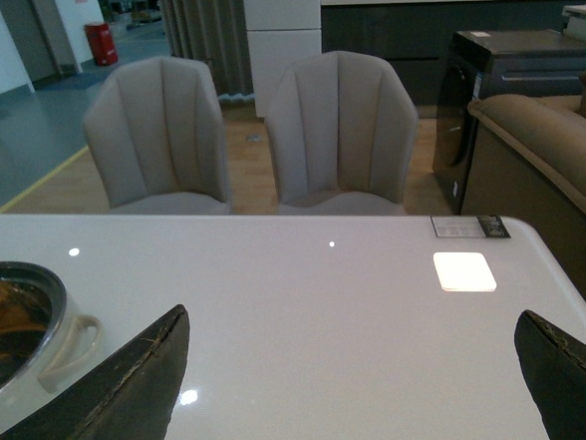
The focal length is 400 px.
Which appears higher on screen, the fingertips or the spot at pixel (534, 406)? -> The fingertips
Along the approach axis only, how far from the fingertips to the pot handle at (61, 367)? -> Approximately 0.167 m
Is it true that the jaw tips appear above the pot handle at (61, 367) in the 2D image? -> Yes
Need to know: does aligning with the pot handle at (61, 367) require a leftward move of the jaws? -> Yes
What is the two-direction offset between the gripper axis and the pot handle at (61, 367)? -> Left by 0.239 m / down by 0.210 m
